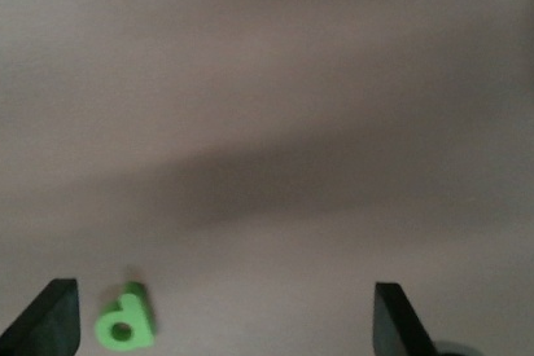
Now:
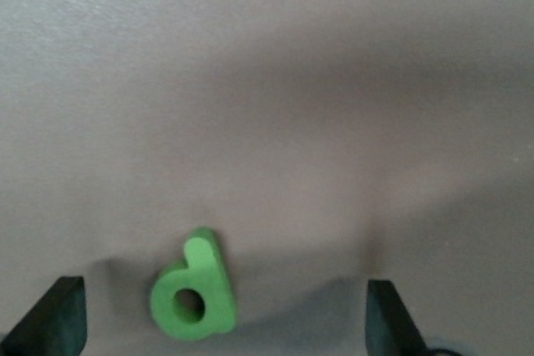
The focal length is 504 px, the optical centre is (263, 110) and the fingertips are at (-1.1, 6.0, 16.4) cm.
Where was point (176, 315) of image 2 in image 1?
[113, 337]
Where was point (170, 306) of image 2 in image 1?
[108, 332]
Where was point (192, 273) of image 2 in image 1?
[124, 313]
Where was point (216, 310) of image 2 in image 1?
[141, 334]
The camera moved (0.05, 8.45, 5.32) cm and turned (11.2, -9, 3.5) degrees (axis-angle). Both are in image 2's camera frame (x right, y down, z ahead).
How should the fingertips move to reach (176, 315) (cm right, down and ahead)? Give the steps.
Same point in image 1: (113, 337)
Lens distortion: small
Corrected for the turn = (113, 337) rotated by (-11.2, 9, -3.5) degrees = (202, 466)
Disparity in y = 466 - 315 = 151 px
Pixels from centre = 466 - 110 = 356 px
Depth = (focal length × move down - pixels from centre × move ahead) / disparity = (504 × 8.45 - 356 × 5.32) / 151 = (4258.8 - 1893.92) / 151 = 2364.88 / 151 = 15.7 cm
Right of the camera = (x - centre x) × depth / focal length = (176 - 263) × 15.7 / 504 = -2.7 cm
Down from the camera = (y - centre y) × depth / focal length = (315 - 110) × 15.7 / 504 = 6.4 cm
From the fingertips = (right, down, depth) - fingertips = (-2.7, 6.4, 15.7) - (-1.1, 6.0, 16.4) = (-1.6, 0.4, -0.7) cm
Is that point where the fingertips would close? yes
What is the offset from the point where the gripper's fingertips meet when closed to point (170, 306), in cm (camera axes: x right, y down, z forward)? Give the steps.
Same point in image 1: (108, 332)
Lens distortion: small
Corrected for the turn = (108, 332) rotated by (-11.2, 9, -3.5) degrees = (197, 459)
Disparity in y = 459 - 306 = 153 px
Pixels from centre = 459 - 110 = 349 px
Depth = (focal length × move down - pixels from centre × move ahead) / disparity = (504 × 8.45 - 349 × 5.32) / 153 = (4258.8 - 1856.68) / 153 = 2402.12 / 153 = 15.7 cm
Right of the camera = (x - centre x) × depth / focal length = (170 - 263) × 15.7 / 504 = -2.9 cm
Down from the camera = (y - centre y) × depth / focal length = (306 - 110) × 15.7 / 504 = 6.1 cm
From the fingertips = (right, down, depth) - fingertips = (-2.9, 6.1, 15.7) - (-1.1, 6.0, 16.4) = (-1.8, 0.1, -0.7) cm
Is that point where the fingertips would close? yes
